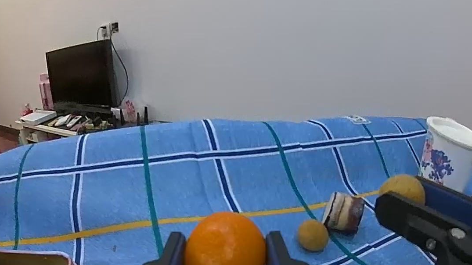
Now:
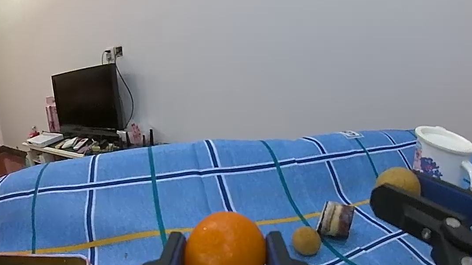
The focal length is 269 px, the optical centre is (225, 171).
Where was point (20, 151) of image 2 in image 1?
[13, 129]
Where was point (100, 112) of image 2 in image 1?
[94, 89]
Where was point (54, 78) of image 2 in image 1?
[48, 55]
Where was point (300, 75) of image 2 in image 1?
[300, 55]
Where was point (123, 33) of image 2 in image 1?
[119, 8]
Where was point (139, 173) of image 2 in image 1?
[131, 154]
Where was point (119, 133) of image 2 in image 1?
[113, 110]
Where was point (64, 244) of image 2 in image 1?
[48, 234]
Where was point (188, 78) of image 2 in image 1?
[185, 55]
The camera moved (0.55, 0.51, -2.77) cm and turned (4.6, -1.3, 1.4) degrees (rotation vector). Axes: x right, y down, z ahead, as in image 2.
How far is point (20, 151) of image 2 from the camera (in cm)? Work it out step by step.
Same point in image 1: (13, 129)
Lens distortion: too large to triangulate
Depth by eye ≈ 277.3 cm
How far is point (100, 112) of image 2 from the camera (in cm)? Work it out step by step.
Same point in image 1: (94, 89)
Lens distortion: too large to triangulate
Depth by eye ≈ 163.5 cm
